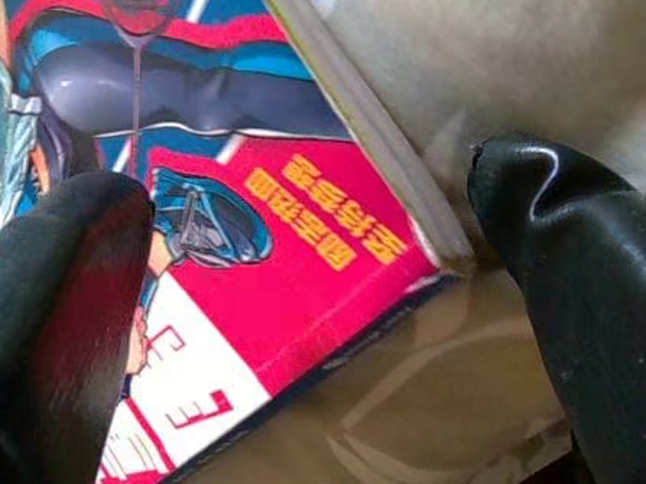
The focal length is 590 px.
distance camera to the spot at 617,335 (inches):
2.5
distance camera to the spot at 291,344 (inches):
4.6
distance camera to the spot at 581,103 (inches):
3.6
